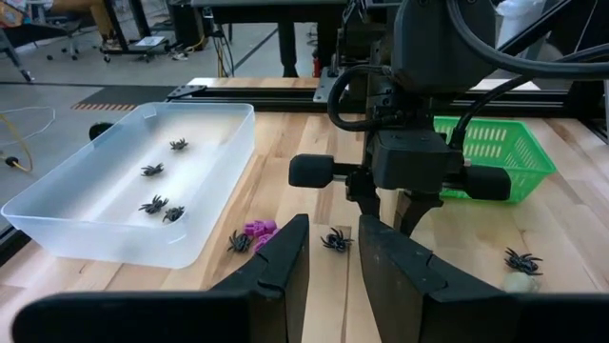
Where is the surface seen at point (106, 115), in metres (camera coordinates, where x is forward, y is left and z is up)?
(2.620, 1.725, 0.500)

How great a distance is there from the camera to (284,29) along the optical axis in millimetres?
2561

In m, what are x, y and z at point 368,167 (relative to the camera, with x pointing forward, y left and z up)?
(0.268, -0.053, 0.006)

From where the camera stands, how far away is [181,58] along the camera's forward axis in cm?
375.6

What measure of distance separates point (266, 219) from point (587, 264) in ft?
1.04

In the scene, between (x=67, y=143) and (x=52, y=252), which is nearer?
(x=52, y=252)

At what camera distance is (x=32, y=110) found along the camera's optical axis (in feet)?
9.16

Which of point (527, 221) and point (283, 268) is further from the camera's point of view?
point (527, 221)

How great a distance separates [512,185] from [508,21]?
3.06 metres

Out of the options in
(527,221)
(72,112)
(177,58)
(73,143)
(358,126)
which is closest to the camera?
(358,126)

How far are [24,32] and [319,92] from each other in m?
5.79

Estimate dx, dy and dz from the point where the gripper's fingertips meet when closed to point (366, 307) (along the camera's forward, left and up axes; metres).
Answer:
(0.154, -0.041, -0.095)

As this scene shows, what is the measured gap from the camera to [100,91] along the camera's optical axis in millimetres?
3050

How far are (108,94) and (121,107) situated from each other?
435 mm

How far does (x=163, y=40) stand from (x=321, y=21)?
3785mm

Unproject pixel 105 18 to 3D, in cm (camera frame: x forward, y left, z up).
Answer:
(373.0, 247.4, 190.2)

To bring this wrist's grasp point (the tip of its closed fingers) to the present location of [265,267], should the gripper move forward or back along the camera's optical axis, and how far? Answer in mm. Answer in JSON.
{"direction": "back", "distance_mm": 42}

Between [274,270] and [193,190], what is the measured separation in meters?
0.36

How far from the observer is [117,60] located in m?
3.84

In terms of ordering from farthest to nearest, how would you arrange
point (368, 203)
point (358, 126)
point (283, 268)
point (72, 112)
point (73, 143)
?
point (72, 112)
point (73, 143)
point (368, 203)
point (358, 126)
point (283, 268)

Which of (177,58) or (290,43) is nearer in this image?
(290,43)

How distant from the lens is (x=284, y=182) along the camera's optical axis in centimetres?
40.8

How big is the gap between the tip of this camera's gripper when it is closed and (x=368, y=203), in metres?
0.17

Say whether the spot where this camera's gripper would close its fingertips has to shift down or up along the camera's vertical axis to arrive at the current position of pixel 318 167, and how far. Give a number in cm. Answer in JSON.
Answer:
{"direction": "up", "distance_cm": 2.5}

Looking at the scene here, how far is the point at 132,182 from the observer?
16.44 inches

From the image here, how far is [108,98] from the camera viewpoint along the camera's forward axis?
2.91 meters

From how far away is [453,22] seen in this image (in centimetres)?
16.8
